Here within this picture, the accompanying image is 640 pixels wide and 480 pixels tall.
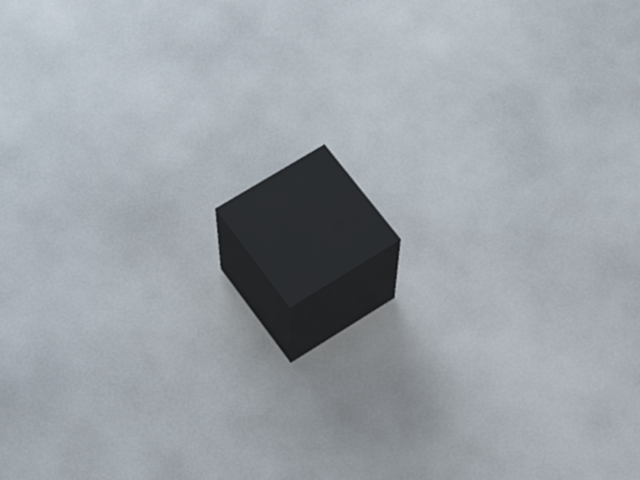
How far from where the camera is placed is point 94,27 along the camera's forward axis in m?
0.71

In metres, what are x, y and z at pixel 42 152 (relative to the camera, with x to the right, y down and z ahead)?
(-0.108, -0.034, 0.683)

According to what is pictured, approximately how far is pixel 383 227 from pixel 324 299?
0.03 m

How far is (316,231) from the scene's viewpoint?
2.014ft

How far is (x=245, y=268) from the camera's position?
0.62 meters

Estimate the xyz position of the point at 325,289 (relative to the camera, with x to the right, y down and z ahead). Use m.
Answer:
(0.002, 0.017, 0.607)

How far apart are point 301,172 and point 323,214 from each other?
0.02 metres

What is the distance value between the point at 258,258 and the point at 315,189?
34mm

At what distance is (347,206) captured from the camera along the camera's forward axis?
0.62m

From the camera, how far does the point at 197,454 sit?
2.049ft

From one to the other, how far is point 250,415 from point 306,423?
0.02 metres

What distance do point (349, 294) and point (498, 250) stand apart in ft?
0.24

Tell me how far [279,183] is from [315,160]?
1.6 centimetres

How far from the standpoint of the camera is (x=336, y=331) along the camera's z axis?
645 mm

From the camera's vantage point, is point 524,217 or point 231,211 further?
point 524,217

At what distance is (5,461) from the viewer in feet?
2.04

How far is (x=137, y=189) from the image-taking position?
0.68 m

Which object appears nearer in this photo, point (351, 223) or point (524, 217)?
point (351, 223)

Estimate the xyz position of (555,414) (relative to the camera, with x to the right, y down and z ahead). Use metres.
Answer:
(0.085, 0.063, 0.633)

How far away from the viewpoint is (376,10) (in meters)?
0.71
